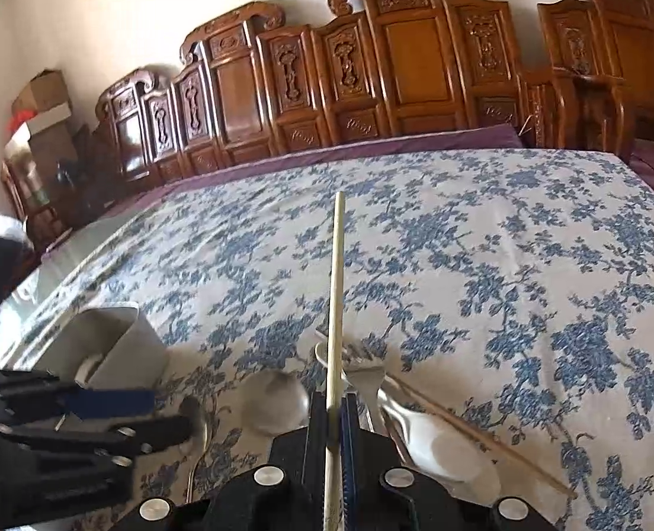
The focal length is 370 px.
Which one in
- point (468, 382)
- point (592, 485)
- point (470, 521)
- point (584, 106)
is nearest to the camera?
point (470, 521)

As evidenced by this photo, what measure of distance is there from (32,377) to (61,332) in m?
0.162

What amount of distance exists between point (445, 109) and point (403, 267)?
98.9 centimetres

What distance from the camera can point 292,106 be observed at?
128.5 cm

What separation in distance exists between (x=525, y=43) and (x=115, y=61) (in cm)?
186.7

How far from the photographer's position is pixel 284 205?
53.2cm

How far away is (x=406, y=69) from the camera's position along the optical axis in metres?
1.090

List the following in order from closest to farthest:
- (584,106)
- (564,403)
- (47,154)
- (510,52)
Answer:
1. (564,403)
2. (584,106)
3. (510,52)
4. (47,154)

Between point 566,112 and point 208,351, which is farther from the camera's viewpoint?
point 566,112

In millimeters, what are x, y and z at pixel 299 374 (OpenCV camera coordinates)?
(-19, 75, 245)

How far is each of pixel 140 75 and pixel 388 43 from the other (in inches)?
46.72

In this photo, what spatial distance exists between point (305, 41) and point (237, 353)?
1276 millimetres

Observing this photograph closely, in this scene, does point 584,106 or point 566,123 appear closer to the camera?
point 566,123

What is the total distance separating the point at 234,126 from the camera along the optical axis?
55.21 inches

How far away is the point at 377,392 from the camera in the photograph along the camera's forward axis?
207 millimetres

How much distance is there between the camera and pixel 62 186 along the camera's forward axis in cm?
160.5

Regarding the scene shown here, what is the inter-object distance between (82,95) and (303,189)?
199.9cm

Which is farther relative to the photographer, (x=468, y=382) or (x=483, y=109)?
(x=483, y=109)

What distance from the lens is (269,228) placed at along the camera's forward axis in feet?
1.557

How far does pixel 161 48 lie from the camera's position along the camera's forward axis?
4.527 ft

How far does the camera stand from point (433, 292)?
0.283 m

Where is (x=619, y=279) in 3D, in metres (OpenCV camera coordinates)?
(0.245, 0.002, 0.234)

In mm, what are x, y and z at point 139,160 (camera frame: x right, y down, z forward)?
(-957, -571, 1658)
